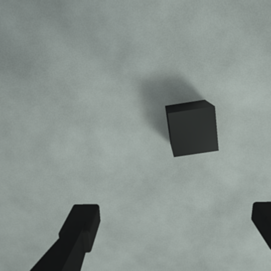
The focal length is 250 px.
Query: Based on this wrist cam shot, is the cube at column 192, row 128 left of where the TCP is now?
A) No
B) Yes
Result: A)
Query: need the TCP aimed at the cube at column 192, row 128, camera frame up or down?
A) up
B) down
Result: A)
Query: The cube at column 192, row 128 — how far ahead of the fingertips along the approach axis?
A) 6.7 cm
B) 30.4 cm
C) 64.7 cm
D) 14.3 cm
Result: A)
